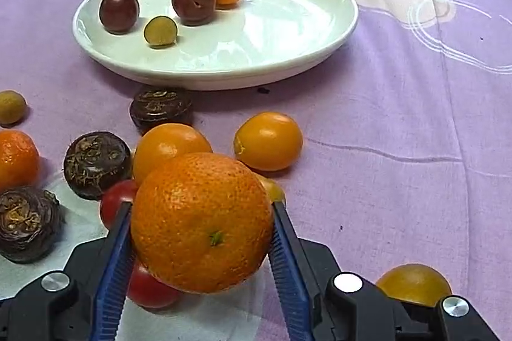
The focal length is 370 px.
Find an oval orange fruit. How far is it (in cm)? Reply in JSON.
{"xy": [199, 214], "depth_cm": 9.6}
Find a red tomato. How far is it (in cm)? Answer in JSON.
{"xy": [145, 291], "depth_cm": 14.7}
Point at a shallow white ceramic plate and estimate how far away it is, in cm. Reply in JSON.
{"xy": [293, 17], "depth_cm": 34.0}
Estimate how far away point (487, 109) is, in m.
0.23
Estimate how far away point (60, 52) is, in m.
0.33
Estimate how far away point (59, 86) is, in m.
0.29
